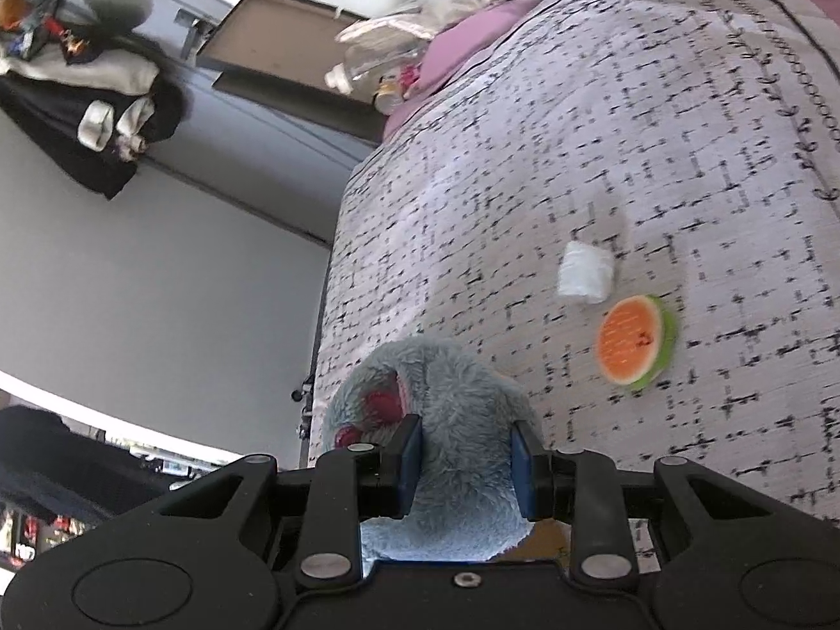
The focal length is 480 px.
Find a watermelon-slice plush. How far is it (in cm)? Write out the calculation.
Pixel: (639, 328)
Edges: (618, 383), (654, 296)
Size in pixels = √((654 - 618)² + (383 - 296)²) = 94 px
Actual size ≈ 5.9 cm
Distance = focal length × actual size / size in pixels = 480 × 5.9 / 94 = 30.1 cm
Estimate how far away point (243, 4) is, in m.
0.872
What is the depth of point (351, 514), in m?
0.070
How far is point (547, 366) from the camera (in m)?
0.364
